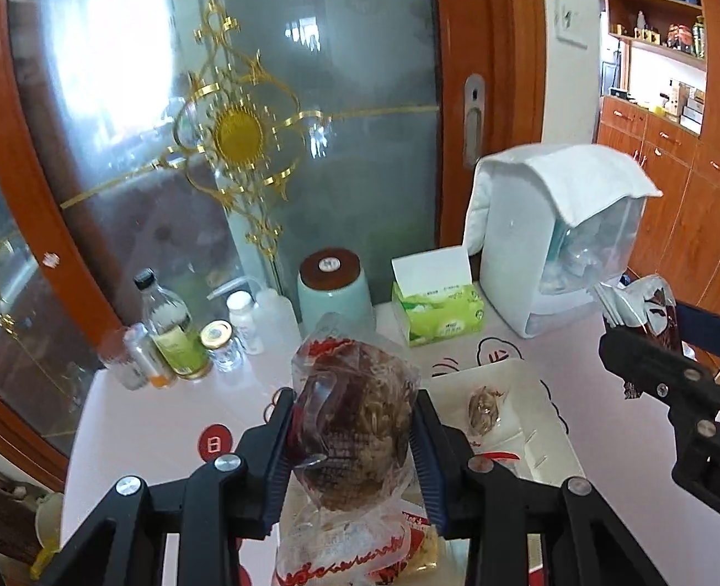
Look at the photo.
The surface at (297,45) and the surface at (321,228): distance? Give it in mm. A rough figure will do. About 282 millimeters.
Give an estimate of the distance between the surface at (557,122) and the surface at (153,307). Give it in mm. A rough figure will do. About 711 millimeters.
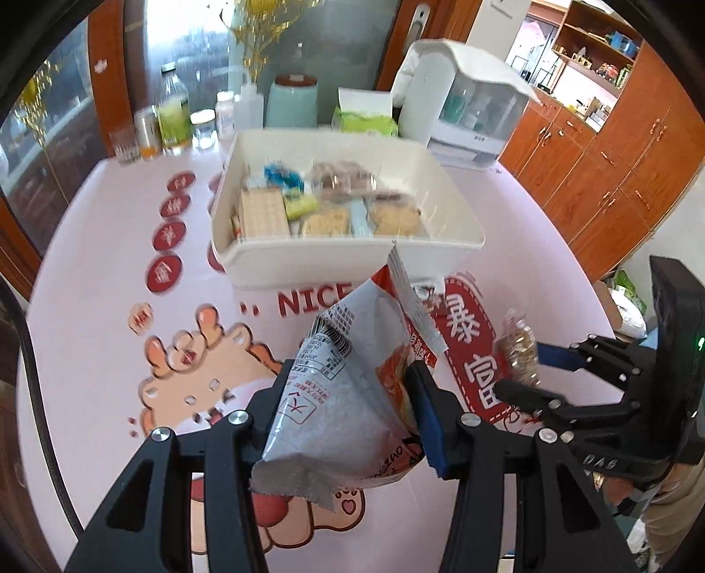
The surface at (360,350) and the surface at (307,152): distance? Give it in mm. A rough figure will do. About 392 millimeters.
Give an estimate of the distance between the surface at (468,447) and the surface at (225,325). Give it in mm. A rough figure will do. About 265 millimeters.
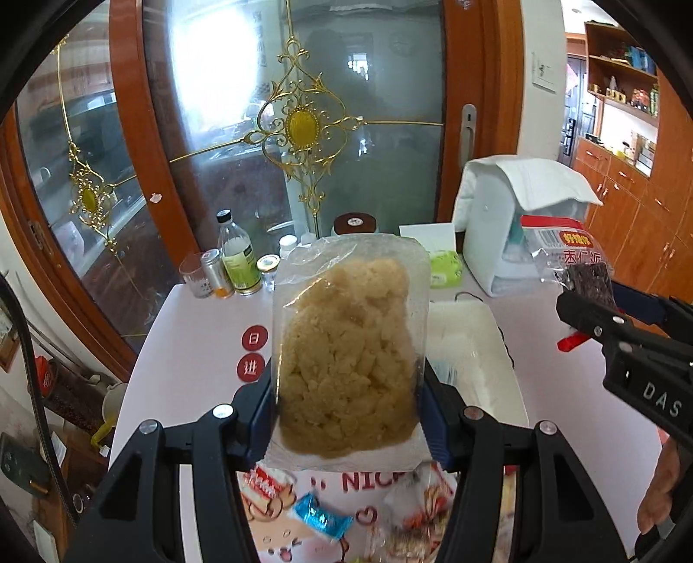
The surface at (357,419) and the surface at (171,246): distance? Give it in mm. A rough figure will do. About 651 millimeters.
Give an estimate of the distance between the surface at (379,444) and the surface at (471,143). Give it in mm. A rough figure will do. About 597 millimeters.
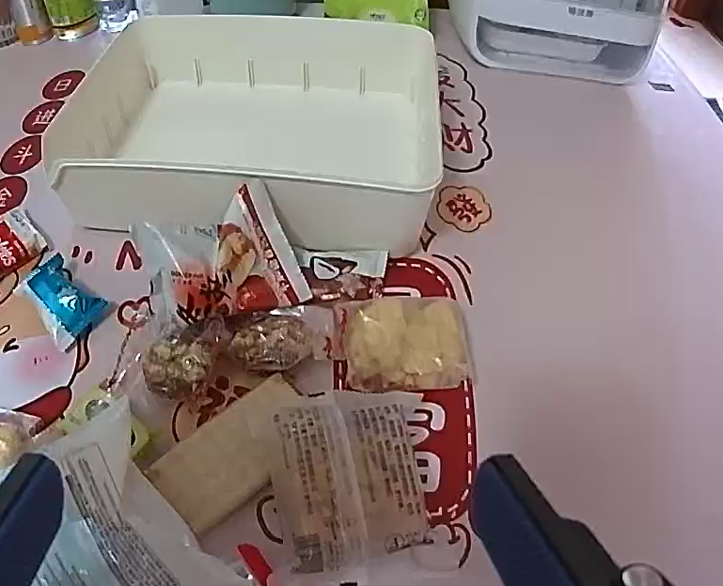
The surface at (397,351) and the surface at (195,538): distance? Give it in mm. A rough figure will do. About 171 millimeters.
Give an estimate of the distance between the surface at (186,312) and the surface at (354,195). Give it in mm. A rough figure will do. About 137 millimeters.
